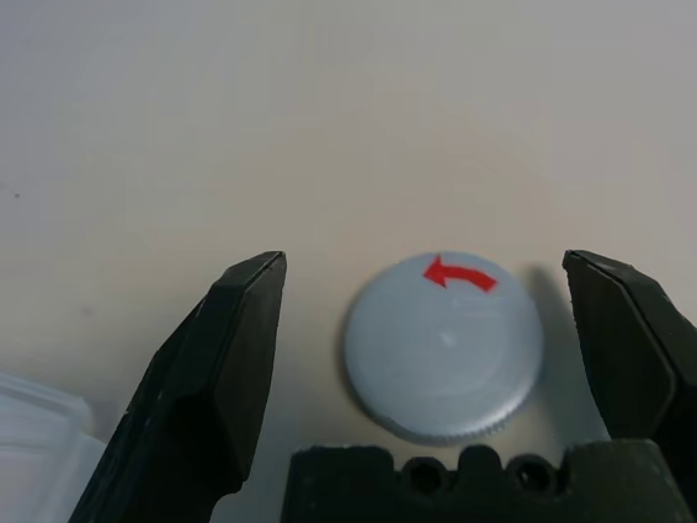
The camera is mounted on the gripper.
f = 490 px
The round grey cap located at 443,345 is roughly 0.052 m across.
